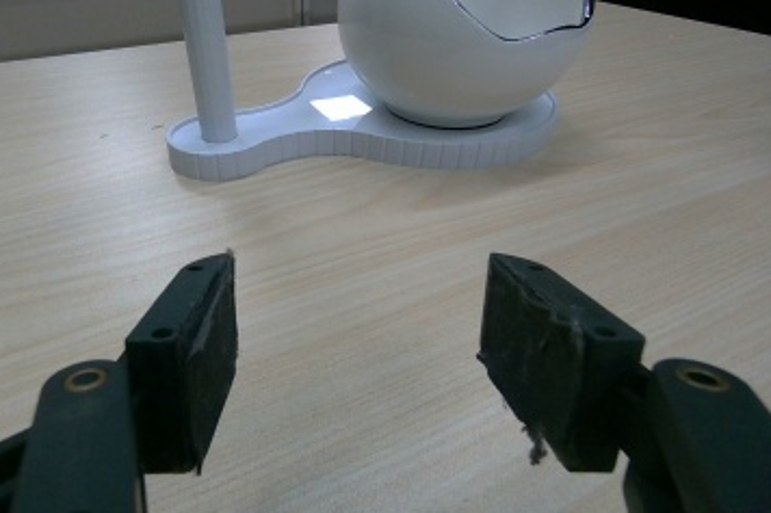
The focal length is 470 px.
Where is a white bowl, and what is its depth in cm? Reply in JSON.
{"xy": [455, 55], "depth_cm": 21.9}
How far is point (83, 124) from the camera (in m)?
0.304
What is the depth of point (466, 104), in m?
0.244
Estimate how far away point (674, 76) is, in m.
0.390
